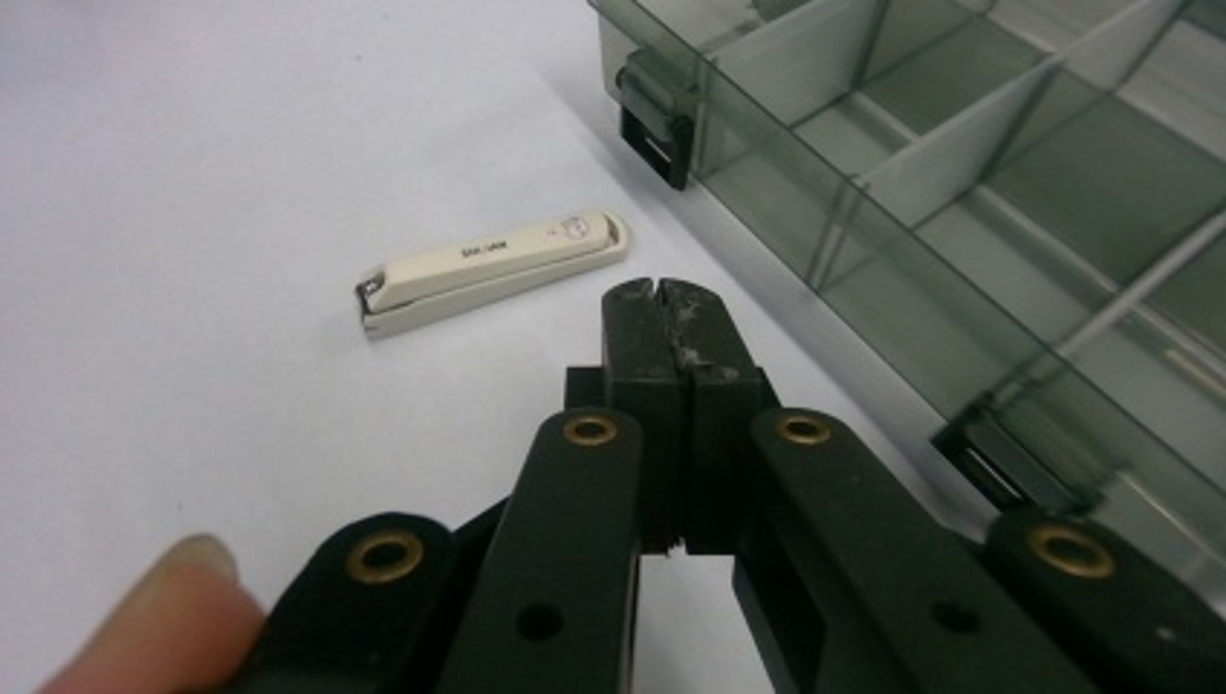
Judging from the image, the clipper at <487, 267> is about 7.1 cm long.
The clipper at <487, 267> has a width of 1.6 cm.
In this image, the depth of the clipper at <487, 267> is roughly 15.7 cm.
